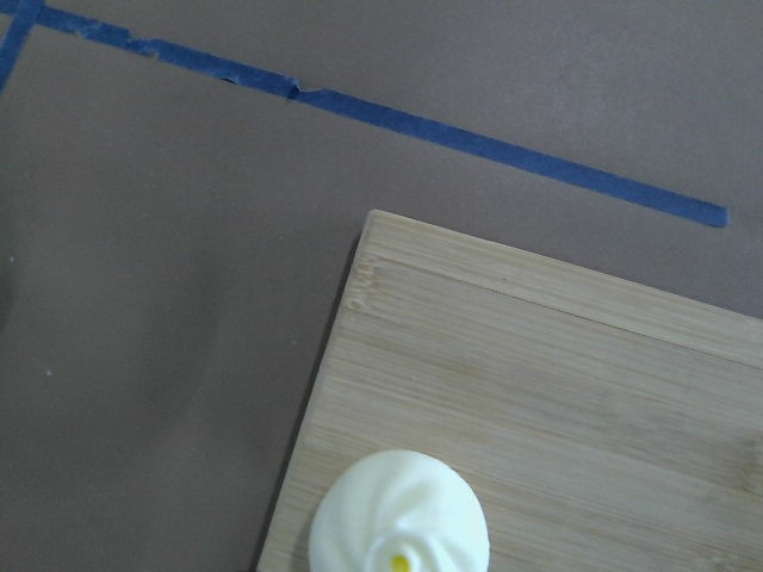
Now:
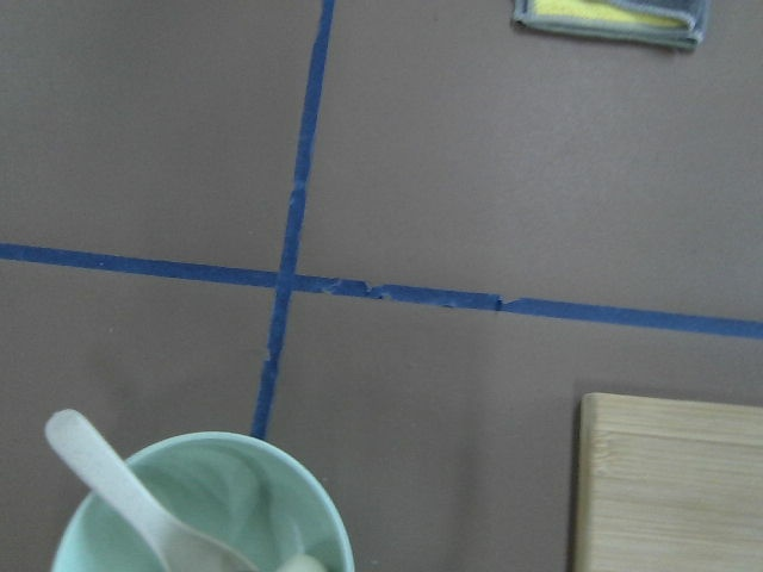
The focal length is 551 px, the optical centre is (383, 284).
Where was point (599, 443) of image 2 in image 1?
[362, 269]
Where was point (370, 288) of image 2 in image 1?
[133, 40]
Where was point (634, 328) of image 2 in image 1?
[459, 152]
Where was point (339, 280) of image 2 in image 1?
[97, 23]
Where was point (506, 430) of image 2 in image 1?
[261, 244]
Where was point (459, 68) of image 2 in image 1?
out of view
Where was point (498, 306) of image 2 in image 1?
[293, 94]
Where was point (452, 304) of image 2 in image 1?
[235, 79]
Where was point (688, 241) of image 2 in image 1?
[555, 62]
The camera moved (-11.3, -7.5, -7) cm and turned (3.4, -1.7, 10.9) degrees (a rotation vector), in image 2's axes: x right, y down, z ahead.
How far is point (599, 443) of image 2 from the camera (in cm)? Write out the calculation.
Match in image 1: (362, 269)
Lens distortion: small
Corrected for the turn = (362, 269) rotated by (-3.4, 1.7, -10.9) degrees = (379, 304)
Shift in x = 379 - 599 = -220 px
Pixels from centre = 379 - 383 = -4 px
Depth = (focal length * move right - pixels from centre * move ahead) / shift = (551 * (-11.3) - (-4) * (-7)) / (-220) = (-6226.3 - 28) / (-220) = -6254.3 / (-220) = 28.4 cm
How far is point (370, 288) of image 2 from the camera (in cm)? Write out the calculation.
Match in image 1: (133, 40)
Lens distortion: small
Corrected for the turn = (133, 40) rotated by (-3.4, 1.7, -10.9) degrees = (121, 129)
Shift in x = 121 - 370 = -249 px
Pixels from centre = 121 - 383 = -262 px
Depth = (focal length * move right - pixels from centre * move ahead) / shift = (551 * (-11.3) - (-262) * (-7)) / (-249) = (-6226.3 - 1834) / (-249) = -8060.3 / (-249) = 32.4 cm
